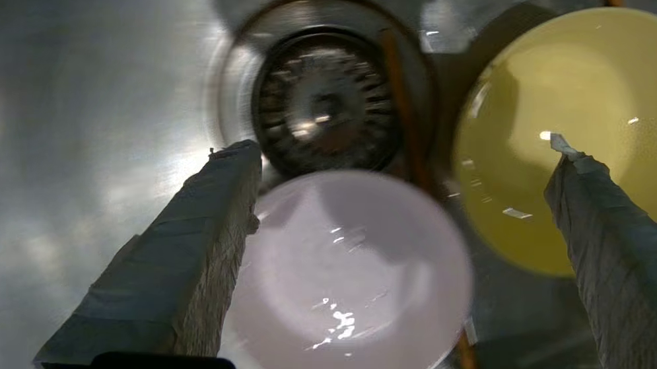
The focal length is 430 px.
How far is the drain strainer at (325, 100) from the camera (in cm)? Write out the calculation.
Physical size: about 7.1 cm
Edge pixels: (252, 106), (389, 96)
Apparent size = sqrt((389 - 252)^2 + (106 - 96)^2) = 137 px
Depth = focal length * physical size / apparent size = 430 * 7.1 / 137 = 22.3 cm
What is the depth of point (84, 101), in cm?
21.5
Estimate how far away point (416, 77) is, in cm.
21.8
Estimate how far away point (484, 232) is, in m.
0.209
